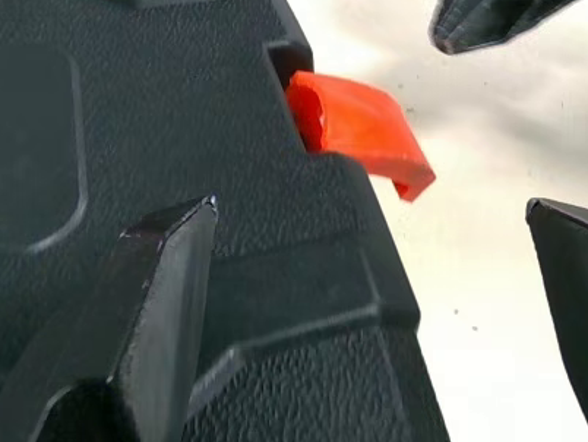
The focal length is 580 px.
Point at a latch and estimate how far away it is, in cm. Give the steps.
Location: (364, 132)
Endpoints: (287, 91), (429, 164)
Apparent span = √((429 - 287)² + (164 - 91)²) = 160 px
Actual span ≈ 3.8 cm
Distance from the camera = focal length · actual span / apparent span = 580 · 3.8 / 160 = 13.8 cm
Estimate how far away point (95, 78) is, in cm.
12.9
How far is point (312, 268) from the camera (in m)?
0.11
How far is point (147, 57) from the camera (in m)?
0.14
